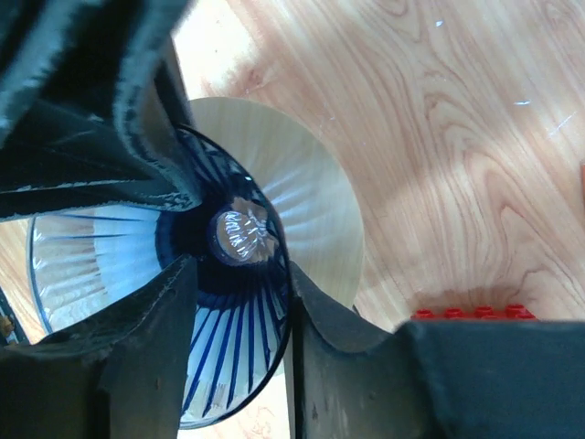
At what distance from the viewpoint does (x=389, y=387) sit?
37mm

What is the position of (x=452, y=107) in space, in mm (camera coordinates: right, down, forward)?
(92, -65, 236)

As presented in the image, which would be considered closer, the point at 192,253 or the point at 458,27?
the point at 192,253

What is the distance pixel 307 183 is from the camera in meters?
0.149

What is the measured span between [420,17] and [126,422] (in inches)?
9.76

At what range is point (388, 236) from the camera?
25.2cm

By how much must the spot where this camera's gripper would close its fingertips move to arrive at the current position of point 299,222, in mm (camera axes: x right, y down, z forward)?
(24, -16, 4)

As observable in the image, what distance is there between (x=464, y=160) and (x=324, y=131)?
84 mm

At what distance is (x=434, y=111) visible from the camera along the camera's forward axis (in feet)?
0.781

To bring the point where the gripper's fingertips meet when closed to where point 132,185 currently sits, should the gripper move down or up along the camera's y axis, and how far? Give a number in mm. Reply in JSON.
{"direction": "up", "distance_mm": 28}

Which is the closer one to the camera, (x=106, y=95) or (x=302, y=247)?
(x=106, y=95)

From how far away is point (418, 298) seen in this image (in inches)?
9.96

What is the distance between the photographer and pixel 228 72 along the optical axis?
0.853ft

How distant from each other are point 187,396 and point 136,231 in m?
0.072

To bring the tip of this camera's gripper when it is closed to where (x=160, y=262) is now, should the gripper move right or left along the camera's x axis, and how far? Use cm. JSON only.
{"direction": "left", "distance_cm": 3.6}

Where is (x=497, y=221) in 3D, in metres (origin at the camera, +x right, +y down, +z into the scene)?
(0.118, 0.001, 0.239)

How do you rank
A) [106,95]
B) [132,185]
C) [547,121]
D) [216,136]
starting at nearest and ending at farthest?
1. [106,95]
2. [132,185]
3. [216,136]
4. [547,121]

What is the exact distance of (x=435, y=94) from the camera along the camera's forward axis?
0.237m

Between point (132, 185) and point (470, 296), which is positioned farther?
point (470, 296)

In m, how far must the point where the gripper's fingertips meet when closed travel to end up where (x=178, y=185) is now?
0.044

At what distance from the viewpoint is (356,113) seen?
9.73 inches

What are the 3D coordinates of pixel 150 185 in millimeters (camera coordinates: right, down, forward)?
(-44, -11, 117)

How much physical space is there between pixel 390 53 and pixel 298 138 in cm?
12.7

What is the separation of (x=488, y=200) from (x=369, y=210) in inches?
2.62

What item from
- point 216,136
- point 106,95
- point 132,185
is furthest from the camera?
point 216,136

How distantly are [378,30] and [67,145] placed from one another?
206 mm

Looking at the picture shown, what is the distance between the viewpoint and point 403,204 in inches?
9.77
